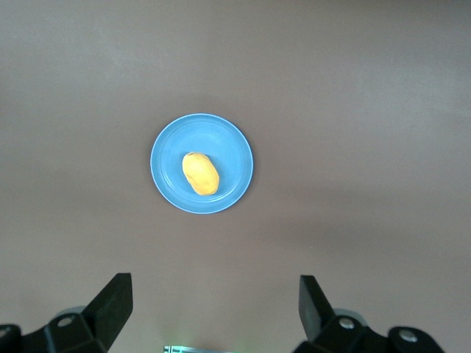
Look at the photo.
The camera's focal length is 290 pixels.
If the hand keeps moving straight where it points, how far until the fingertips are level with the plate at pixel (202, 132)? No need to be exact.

Estimated 41 centimeters.

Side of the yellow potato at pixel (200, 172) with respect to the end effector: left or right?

Should be left.

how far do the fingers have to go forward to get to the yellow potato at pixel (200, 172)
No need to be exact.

Close to 37 centimeters.

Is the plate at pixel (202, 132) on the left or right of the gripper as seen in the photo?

The answer is left.

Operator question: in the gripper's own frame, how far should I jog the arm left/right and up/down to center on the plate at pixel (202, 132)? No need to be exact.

It's 5 centimeters to the left and 10 centimeters up.

